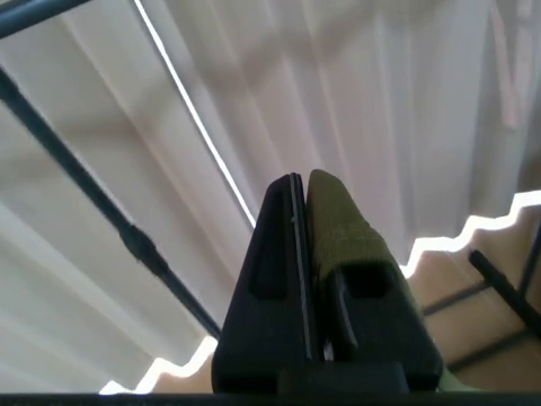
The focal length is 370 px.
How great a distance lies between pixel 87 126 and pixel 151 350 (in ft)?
2.64

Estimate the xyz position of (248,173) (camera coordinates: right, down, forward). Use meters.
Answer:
(-0.049, -0.066, 0.801)

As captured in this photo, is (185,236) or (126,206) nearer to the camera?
(126,206)

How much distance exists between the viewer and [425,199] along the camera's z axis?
3.536 ft

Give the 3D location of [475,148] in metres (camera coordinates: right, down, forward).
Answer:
(0.537, -0.145, 0.966)

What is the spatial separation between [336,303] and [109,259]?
88.5 cm

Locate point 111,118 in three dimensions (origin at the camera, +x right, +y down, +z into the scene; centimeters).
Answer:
(-29.0, -15.4, 67.3)

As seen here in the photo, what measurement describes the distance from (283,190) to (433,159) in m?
0.96

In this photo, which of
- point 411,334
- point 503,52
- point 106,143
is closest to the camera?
point 411,334

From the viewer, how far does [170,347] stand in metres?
1.16

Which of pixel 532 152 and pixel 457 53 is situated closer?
pixel 457 53

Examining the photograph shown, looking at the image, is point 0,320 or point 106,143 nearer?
point 106,143

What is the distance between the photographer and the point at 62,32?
570 mm

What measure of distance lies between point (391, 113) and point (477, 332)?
2.244ft

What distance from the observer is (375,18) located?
0.66 m

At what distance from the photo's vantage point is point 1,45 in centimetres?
52.5

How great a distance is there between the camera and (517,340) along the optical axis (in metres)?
0.98

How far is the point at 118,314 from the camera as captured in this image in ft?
3.25

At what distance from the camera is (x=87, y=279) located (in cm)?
86.2

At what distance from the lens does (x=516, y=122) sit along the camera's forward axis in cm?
94.1

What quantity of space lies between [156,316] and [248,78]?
71.8 cm

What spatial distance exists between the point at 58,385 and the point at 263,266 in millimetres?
1357

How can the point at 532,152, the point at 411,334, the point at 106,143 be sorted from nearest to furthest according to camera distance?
the point at 411,334, the point at 106,143, the point at 532,152
